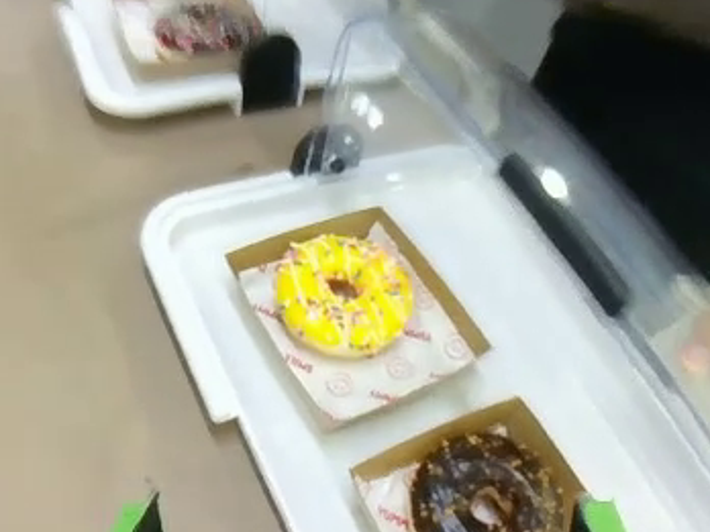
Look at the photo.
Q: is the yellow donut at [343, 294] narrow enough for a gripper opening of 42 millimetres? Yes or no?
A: no
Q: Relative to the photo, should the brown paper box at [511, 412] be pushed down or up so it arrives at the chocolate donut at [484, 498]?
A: down
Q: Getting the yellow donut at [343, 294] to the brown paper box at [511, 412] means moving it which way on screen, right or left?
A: right
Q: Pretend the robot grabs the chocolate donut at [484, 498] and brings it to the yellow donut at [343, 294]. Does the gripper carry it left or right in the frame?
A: left
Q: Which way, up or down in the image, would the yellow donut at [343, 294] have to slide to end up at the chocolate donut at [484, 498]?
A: down
